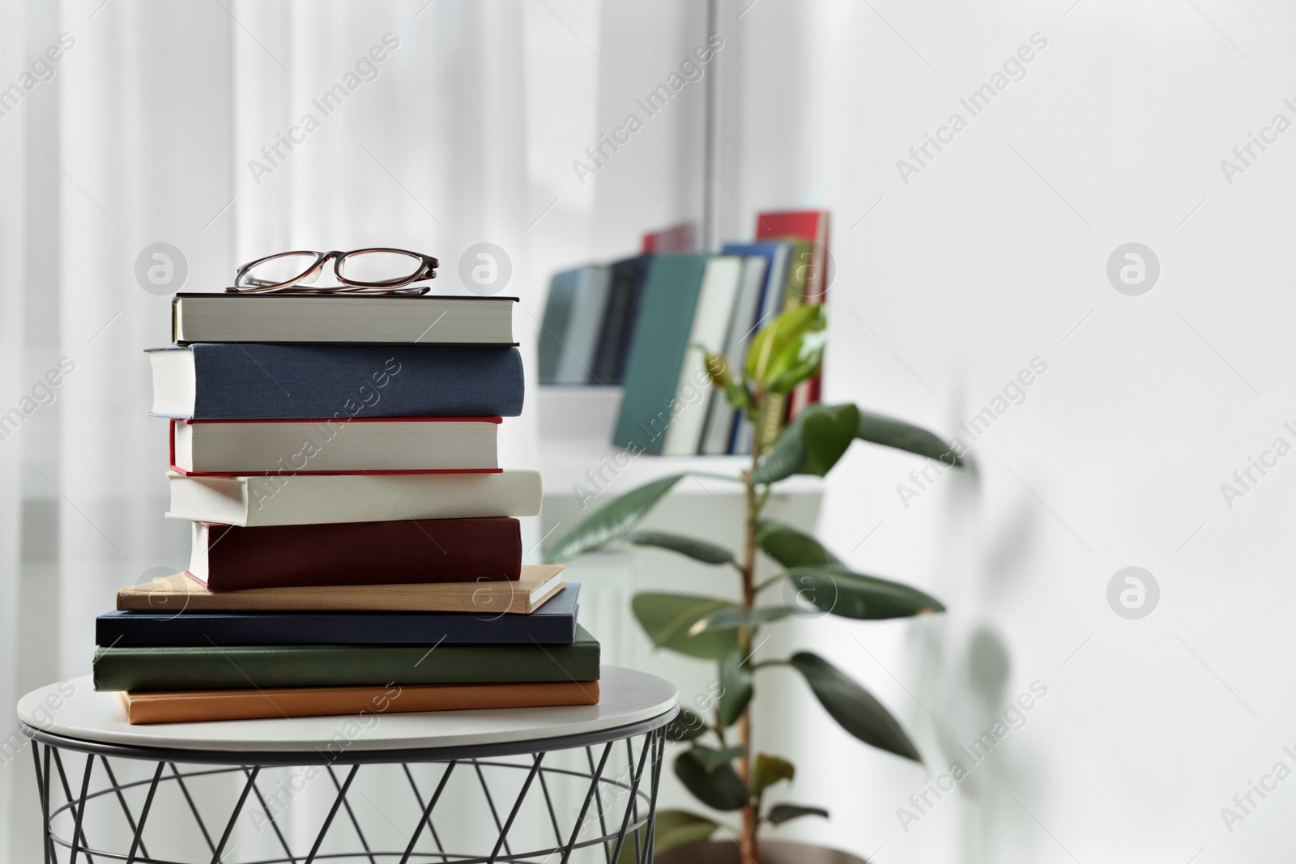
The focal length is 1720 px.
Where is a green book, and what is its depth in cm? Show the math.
Location: (343, 665)
Opposite edges: (97, 669), (595, 661)
Size in pixels = sqrt((595 - 97)^2 + (669 - 661)^2) = 498 px
Real size ≈ 29.7 cm
Depth = focal length * real size / size in pixels = 1720 * 29.7 / 498 = 102.6 cm
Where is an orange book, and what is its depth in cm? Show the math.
Location: (350, 701)
Opposite edges: (129, 708), (595, 693)
Size in pixels = sqrt((595 - 129)^2 + (708 - 693)^2) = 466 px
Real size ≈ 27.8 cm
Depth = focal length * real size / size in pixels = 1720 * 27.8 / 466 = 102.6 cm
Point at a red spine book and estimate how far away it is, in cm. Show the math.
Location: (358, 552)
Opposite edges: (192, 557), (522, 550)
Size in pixels = sqrt((522 - 192)^2 + (557 - 550)^2) = 330 px
Real size ≈ 20.3 cm
Depth = focal length * real size / size in pixels = 1720 * 20.3 / 330 = 105.8 cm
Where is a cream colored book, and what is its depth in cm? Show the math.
Location: (350, 596)
Opposite edges: (117, 600), (564, 585)
Size in pixels = sqrt((564 - 117)^2 + (600 - 585)^2) = 447 px
Real size ≈ 27.1 cm
Depth = focal length * real size / size in pixels = 1720 * 27.1 / 447 = 104.3 cm
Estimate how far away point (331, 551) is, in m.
1.054
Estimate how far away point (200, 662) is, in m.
1.014
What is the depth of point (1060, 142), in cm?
136.3
